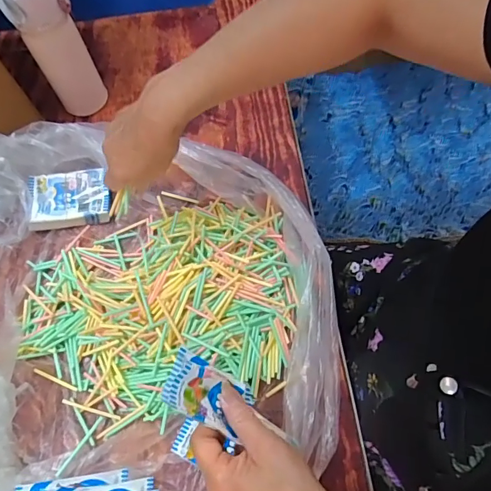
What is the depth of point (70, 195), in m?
0.550
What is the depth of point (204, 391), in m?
0.337
